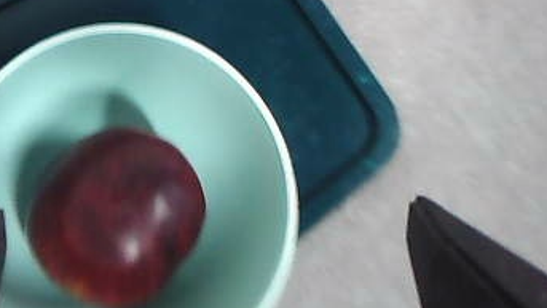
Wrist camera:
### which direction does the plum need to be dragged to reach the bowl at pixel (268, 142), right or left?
right

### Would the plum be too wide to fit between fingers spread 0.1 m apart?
no

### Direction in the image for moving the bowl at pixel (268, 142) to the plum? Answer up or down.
down

